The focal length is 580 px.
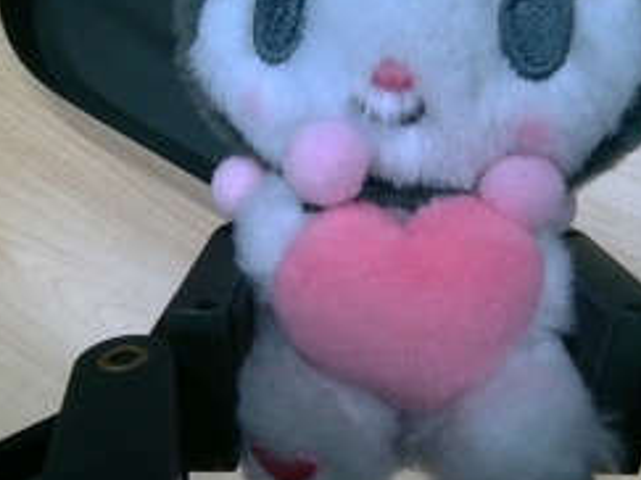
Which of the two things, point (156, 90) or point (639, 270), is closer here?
point (639, 270)

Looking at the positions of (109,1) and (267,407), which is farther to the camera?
(109,1)

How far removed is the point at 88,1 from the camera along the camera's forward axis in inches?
13.13

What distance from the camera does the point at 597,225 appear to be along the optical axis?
282 millimetres

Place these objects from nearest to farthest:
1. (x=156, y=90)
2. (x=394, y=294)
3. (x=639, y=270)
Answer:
(x=394, y=294)
(x=639, y=270)
(x=156, y=90)

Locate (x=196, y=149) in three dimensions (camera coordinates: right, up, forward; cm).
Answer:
(-6.7, 5.0, 31.8)

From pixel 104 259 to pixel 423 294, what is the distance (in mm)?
288

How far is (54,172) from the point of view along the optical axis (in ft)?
1.086

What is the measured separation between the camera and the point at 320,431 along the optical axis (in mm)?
70

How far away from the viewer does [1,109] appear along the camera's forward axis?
0.340m

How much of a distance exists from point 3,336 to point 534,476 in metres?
0.334

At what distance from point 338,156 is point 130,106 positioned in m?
0.286

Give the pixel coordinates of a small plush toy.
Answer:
(410, 188)

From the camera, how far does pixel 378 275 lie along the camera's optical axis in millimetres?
67

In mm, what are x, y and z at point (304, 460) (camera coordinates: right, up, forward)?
(-2, -27, 71)

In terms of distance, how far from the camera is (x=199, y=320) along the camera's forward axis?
0.072 metres

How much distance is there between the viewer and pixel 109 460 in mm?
53

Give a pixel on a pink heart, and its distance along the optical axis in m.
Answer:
(404,291), 0.066 m
